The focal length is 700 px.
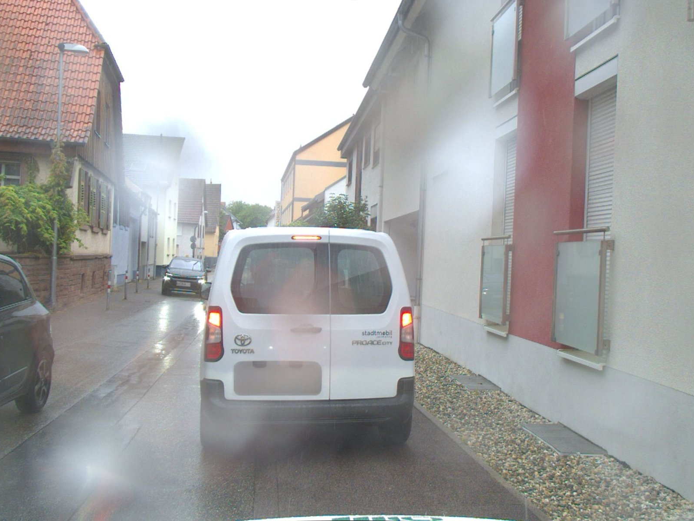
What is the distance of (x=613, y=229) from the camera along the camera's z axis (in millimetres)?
5912

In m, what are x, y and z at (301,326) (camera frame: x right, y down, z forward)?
(-0.35, 0.48, 5.42)

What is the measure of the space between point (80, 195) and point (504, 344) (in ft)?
48.9

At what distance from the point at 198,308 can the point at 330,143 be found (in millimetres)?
49849

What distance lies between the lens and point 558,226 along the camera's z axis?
7254 mm

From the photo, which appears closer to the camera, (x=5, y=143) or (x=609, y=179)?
(x=609, y=179)

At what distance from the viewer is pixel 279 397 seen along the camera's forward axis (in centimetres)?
541

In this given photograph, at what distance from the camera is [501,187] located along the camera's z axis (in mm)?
9436

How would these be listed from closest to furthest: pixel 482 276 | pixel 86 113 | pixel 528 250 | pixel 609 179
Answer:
pixel 609 179 → pixel 528 250 → pixel 482 276 → pixel 86 113

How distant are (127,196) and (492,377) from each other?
2948cm

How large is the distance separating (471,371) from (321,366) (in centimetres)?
502

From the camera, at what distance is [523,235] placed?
8309 millimetres

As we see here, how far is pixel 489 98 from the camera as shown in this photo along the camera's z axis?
391 inches

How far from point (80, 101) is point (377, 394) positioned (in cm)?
1706

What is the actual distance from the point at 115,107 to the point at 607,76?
22.8 m

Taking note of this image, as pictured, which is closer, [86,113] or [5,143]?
[5,143]

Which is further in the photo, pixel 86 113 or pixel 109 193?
pixel 109 193

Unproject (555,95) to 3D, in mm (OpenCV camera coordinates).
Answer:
(2242, -1685, 7487)

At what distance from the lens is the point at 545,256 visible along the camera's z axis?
7601 millimetres

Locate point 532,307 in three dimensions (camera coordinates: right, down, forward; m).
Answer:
(2.09, 0.50, 7.86)

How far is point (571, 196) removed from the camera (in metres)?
6.94

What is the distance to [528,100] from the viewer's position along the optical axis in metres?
8.28

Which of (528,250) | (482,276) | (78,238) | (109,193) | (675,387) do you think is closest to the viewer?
(675,387)
